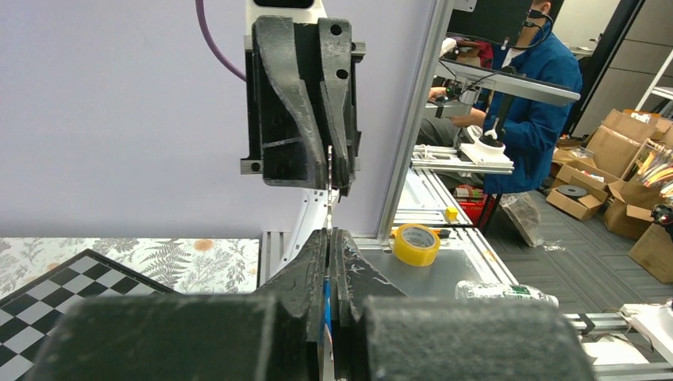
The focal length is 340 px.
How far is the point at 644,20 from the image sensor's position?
11.658ft

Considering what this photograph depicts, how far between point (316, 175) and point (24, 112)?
73.6 cm

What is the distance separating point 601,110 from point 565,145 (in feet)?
3.679

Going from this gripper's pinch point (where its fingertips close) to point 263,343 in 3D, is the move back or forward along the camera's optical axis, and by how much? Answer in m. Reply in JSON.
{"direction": "back", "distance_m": 0.118}

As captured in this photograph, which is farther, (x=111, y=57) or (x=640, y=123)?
(x=640, y=123)

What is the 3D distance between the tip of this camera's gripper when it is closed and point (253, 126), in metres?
0.113

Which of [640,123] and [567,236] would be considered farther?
[640,123]

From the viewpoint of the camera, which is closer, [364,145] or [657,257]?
[364,145]

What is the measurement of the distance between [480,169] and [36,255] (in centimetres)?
130.4

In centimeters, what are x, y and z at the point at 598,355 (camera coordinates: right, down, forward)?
(49.2, 30.6, 63.9)

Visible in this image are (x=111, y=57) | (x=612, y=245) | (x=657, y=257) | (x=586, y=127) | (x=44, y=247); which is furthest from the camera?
(x=586, y=127)

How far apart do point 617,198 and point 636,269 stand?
0.587m

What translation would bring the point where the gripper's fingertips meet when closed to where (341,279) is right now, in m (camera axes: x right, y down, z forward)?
(0.003, 0.003, -0.061)

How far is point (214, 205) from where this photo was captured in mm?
769

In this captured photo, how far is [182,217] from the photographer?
774 mm

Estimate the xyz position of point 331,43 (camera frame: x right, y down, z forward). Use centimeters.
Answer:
(-0.4, -8.9, 20.0)

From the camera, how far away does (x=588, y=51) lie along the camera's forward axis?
12.206ft

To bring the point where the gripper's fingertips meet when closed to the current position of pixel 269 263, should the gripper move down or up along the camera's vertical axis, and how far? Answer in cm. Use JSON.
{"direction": "down", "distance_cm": 13.3}

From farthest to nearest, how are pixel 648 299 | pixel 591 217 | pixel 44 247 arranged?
1. pixel 591 217
2. pixel 648 299
3. pixel 44 247

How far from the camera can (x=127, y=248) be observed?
0.724 m

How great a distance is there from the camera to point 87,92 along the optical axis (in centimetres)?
60.8

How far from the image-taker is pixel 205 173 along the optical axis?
72.6cm

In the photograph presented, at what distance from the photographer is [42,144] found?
0.644 m

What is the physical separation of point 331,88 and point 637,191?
3.211 metres

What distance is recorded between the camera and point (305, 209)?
0.586 meters

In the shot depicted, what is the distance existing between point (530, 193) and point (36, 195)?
127.00 inches

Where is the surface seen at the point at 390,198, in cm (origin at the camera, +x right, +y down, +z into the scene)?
(12.2, 0.9, 80.4)
